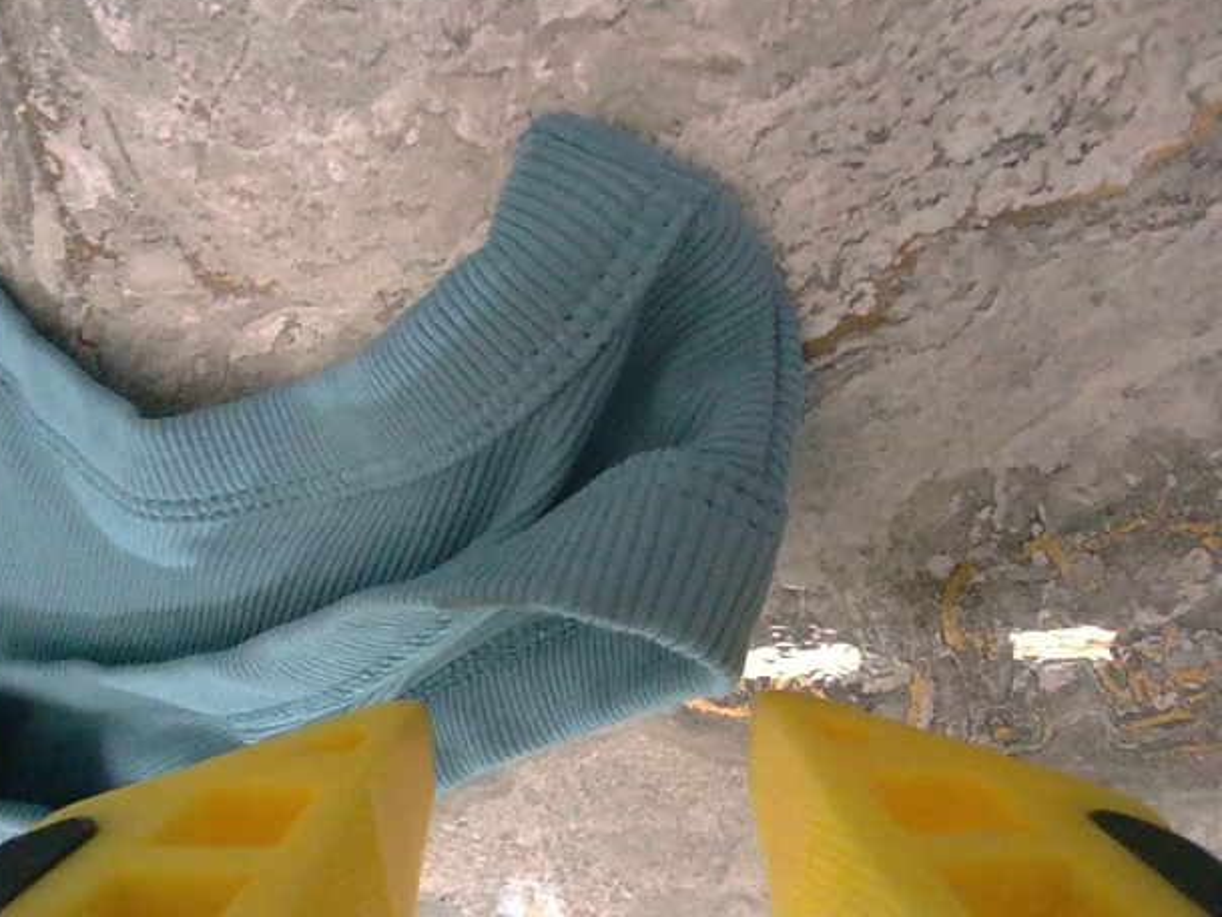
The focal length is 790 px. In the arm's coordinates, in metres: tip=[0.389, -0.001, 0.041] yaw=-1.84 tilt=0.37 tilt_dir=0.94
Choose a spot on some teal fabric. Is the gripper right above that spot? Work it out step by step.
Teal fabric: pixel (506, 520)
Where the gripper would land: (634, 650)
Offset right in the image ≈ -0.020 m
Offset up in the image ≈ 0.016 m
Image right, in the arm's axes = (cos(yaw), sin(yaw)) = (cos(-1.84), sin(-1.84)) = (-0.266, -0.964)
Image up, in the arm's axes = (-sin(yaw), cos(yaw)) = (0.964, -0.266)
Move = offset right × image right + offset up × image up = -0.020 × (-0.266, -0.964) + 0.016 × (0.964, -0.266) = (0.021, 0.015) m
Target = tip + move = (0.389, -0.001) + (0.021, 0.015) = (0.410, 0.014) m
Distance to move = √(0.021² + 0.015²) = 0.026 m
Lined up (within 0.02 m)? 0.026 ≥ 0.02, so no
